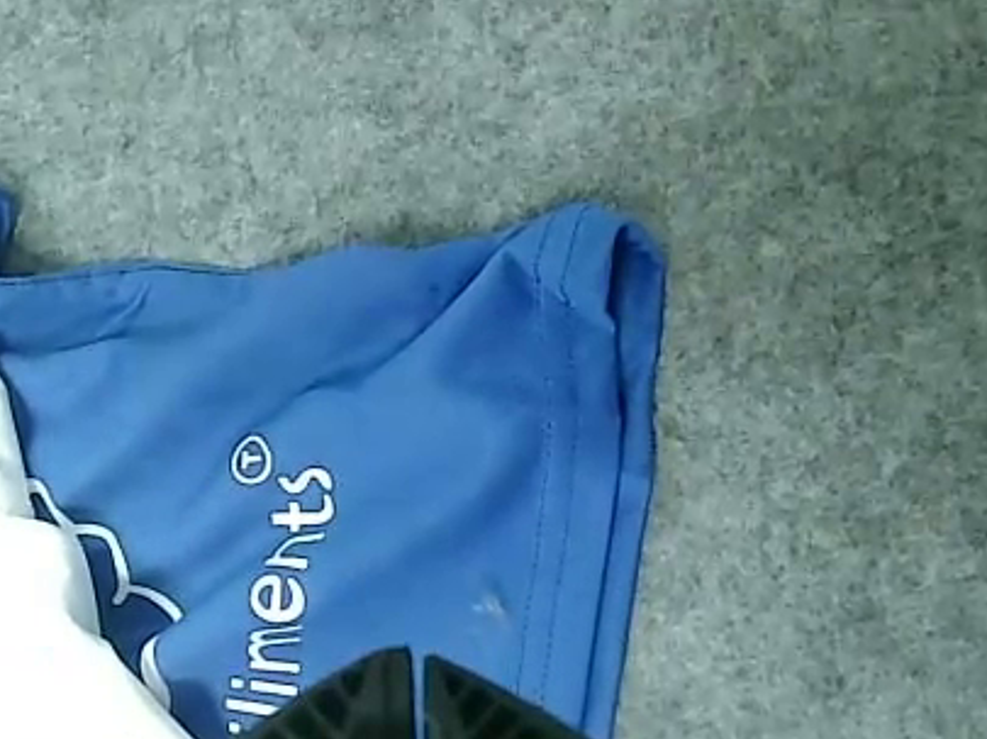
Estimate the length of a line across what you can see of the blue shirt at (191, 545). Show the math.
Actual size ≈ 11.7 cm
Opposite edges: (184, 721), (204, 266)
Size in pixels = √((204 - 184)² + (721 - 266)²) = 455 px
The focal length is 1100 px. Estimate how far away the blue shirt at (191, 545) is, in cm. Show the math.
Depth = focal length × actual size / size in pixels = 1100 × 11.7 / 455 = 28.3 cm
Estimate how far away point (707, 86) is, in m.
0.26
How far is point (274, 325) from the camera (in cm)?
26.9
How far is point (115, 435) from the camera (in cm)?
28.2
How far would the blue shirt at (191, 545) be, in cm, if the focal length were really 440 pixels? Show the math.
Depth = focal length × actual size / size in pixels = 440 × 11.7 / 455 = 11.3 cm
